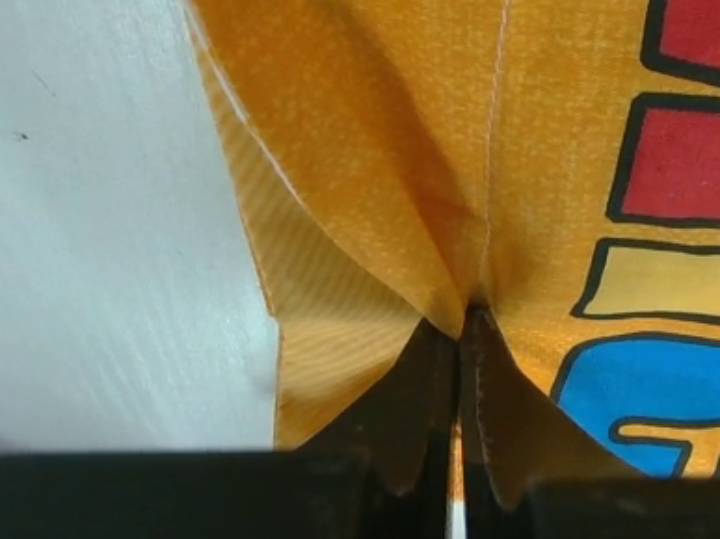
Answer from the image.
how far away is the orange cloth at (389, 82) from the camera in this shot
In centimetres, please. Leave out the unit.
10.2
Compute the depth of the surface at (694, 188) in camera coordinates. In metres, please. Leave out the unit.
0.105
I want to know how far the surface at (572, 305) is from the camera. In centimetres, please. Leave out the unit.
12.9
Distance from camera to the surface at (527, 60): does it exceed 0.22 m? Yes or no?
No
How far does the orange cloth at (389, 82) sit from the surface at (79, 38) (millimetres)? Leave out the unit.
46
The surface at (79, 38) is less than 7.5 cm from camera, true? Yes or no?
No
